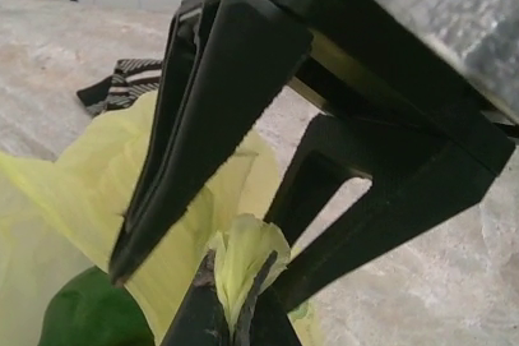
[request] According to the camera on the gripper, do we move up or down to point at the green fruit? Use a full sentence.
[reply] For pointing at the green fruit, the required shift in the wrist image is down.
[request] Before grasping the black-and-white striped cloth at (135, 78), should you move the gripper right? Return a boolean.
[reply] False
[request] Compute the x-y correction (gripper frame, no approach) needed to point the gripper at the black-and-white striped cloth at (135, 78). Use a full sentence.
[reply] To center the black-and-white striped cloth at (135, 78) on the tool axis, the gripper moves 9.5 cm left and 14.3 cm down.
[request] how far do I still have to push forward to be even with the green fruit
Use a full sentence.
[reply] Only counting the approach direction, the green fruit is forward of the fingertip plane by 11.6 cm.
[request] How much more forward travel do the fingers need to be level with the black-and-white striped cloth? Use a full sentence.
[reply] The approach depth from the fingertips to the black-and-white striped cloth is about 41.1 cm.
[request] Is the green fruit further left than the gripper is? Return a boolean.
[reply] True
